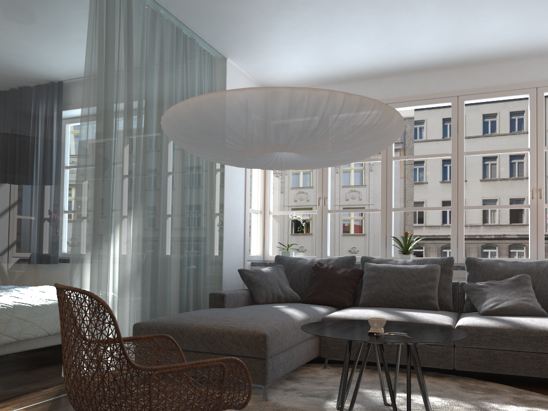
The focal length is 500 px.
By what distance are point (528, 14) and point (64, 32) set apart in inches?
135

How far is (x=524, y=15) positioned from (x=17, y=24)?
143 inches

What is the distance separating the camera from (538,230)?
4.56 metres

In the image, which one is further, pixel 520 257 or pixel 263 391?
pixel 520 257

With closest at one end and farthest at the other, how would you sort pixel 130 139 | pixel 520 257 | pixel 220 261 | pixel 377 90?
pixel 130 139 < pixel 220 261 < pixel 377 90 < pixel 520 257

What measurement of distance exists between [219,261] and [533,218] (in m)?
2.95

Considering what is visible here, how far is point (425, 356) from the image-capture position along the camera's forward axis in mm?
3381

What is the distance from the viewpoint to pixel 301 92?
2.39m

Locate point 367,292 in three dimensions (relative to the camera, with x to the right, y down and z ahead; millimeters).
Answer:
(811, 750, 4233)

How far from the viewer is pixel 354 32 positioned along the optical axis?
4383 mm

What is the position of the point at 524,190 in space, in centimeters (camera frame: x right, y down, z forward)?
(2665, -152, 5311)

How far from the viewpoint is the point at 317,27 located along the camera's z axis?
430 centimetres

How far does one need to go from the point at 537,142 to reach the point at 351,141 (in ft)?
9.17

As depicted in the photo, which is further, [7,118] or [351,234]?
[351,234]

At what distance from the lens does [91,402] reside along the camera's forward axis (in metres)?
1.71

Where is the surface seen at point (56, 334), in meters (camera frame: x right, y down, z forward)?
(-1.27, 0.75, 2.85)

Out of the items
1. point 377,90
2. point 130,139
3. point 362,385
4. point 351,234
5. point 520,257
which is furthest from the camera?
point 351,234

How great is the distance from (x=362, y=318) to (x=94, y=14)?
2.76 m

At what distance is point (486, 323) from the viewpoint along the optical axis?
3.33m

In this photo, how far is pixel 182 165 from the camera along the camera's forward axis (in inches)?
164

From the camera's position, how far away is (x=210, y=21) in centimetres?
421

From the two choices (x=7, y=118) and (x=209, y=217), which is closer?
(x=7, y=118)

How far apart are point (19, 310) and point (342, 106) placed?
79.1 inches
